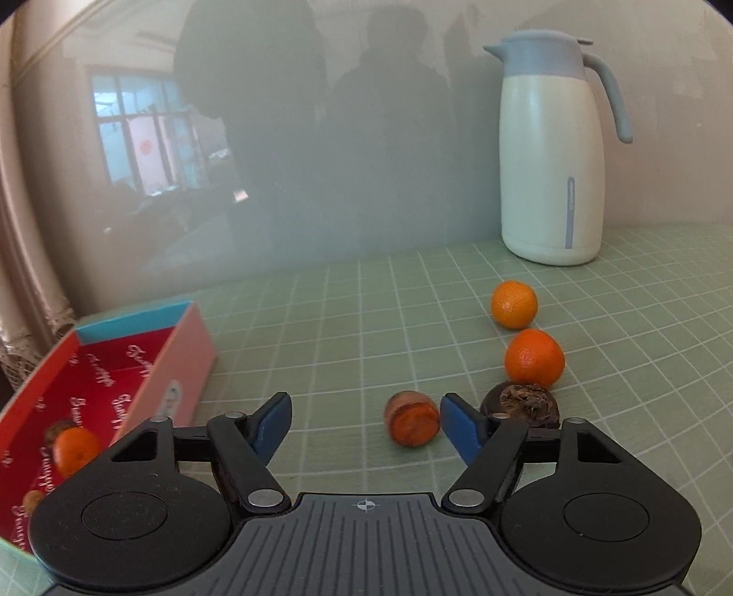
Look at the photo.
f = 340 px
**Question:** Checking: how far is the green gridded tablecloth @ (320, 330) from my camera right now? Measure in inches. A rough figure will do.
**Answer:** 12 inches

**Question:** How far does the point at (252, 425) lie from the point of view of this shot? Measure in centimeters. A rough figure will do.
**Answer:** 10 centimeters

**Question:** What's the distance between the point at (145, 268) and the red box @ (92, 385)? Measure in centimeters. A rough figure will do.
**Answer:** 26 centimeters

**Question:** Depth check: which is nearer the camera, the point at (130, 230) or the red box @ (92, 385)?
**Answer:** the red box @ (92, 385)

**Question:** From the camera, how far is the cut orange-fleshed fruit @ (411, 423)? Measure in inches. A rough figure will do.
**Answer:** 7 inches

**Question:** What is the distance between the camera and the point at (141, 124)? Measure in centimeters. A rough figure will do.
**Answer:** 36 centimeters

